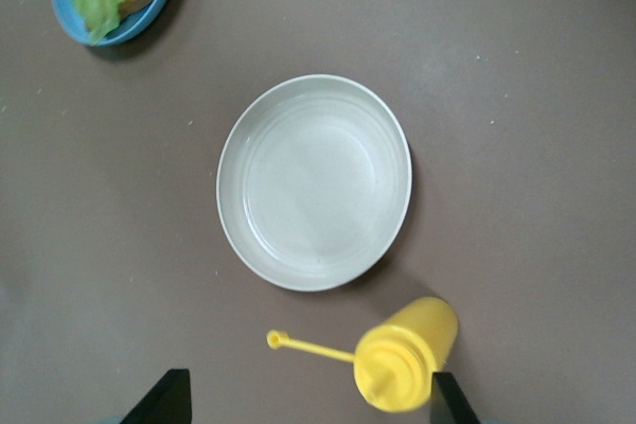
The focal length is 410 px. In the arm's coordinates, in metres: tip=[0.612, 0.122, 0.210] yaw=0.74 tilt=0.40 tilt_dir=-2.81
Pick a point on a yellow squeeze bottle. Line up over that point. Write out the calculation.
Yellow squeeze bottle: pixel (396, 356)
Spot straight below the gripper: (364, 344)
Error right in the picture ≈ 0.019 m
Error up in the picture ≈ -0.004 m
Picture right, in the arm's axes = (cos(yaw), sin(yaw)) = (cos(0.74), sin(0.74)) = (0.738, 0.674)
Picture up, in the arm's axes = (-sin(yaw), cos(yaw)) = (-0.674, 0.738)
Move = error right * picture right + error up * picture up = 0.019 * (0.738, 0.674) + (-0.004) * (-0.674, 0.738) = (0.017, 0.010) m
New position = tip + move = (0.612, 0.122) + (0.017, 0.010) = (0.629, 0.132) m
Length of the move = sqrt(0.017^2 + 0.010^2) = 0.01972 m
Lined up before moving (within 0.02 m)? 0.01972 < 0.02, so yes
